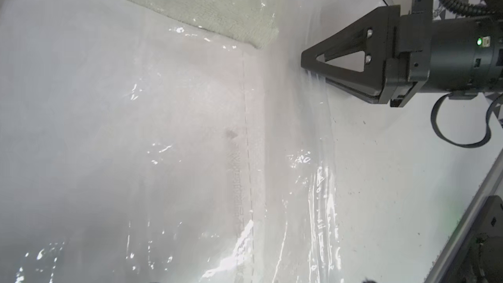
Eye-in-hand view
Q: From the end effector's own viewpoint, up or down to point at the white folded towel @ [95, 140]?
A: up
Q: Along the approach direction, how far must the gripper still advance to reach the white folded towel @ [95, 140]?
A: around 2.9 in
Q: Figure out whether the white folded towel @ [95, 140] lies left or right of the hand.
A: left
